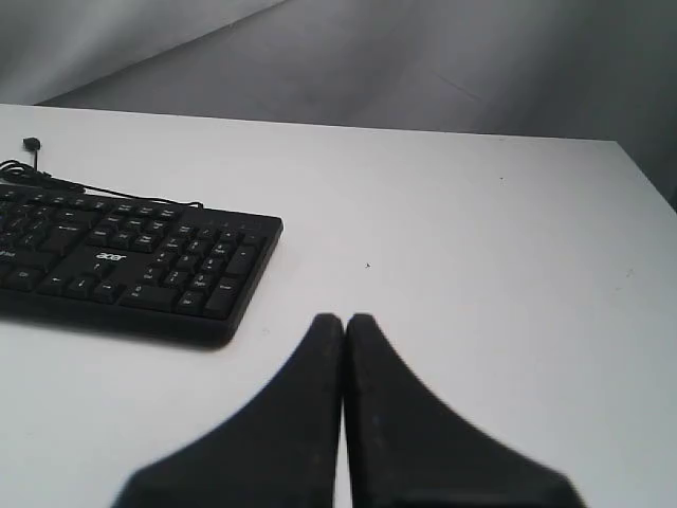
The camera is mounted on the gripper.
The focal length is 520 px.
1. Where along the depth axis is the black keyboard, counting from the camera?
Around 37.0 cm.
